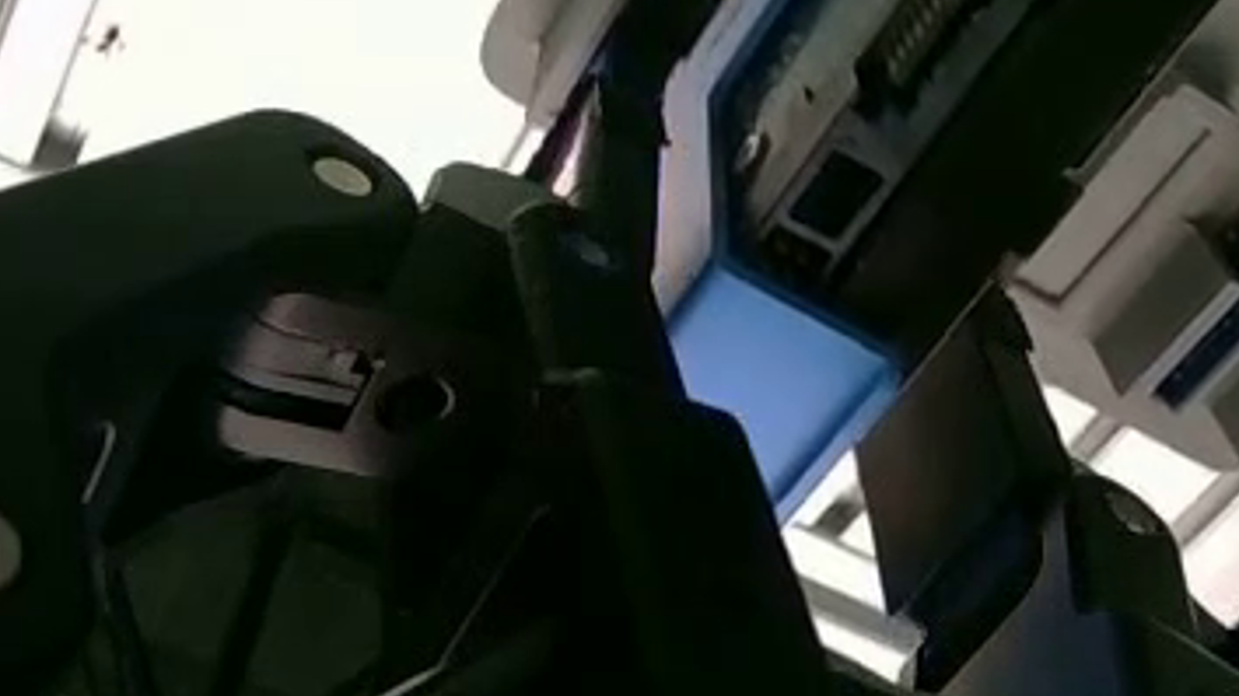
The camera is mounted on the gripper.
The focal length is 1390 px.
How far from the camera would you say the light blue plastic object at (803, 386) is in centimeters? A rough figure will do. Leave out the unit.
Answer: 13
